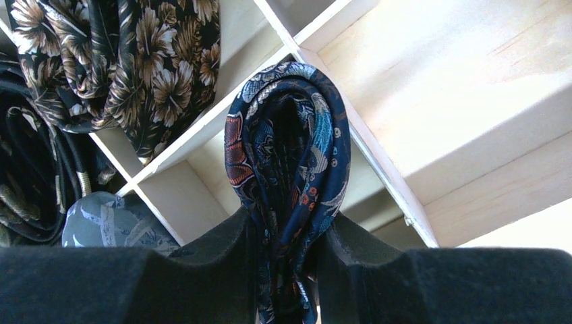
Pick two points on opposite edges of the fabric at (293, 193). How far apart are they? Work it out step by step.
Real size: about 3.6 cm
Endpoints: (237, 193), (344, 193)
Size in the image = 344 - 237 = 107 px
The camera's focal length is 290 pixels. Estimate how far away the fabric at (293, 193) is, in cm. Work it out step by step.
Distance from the camera = focal length * real size / size in the image = 290 * 3.6 / 107 = 9.8 cm
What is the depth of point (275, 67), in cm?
9.0
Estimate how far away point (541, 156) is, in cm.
13.8
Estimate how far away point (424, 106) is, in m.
0.151
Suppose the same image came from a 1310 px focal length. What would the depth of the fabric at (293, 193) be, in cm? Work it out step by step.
Distance from the camera = focal length * real size / size in the image = 1310 * 3.6 / 107 = 44.1 cm
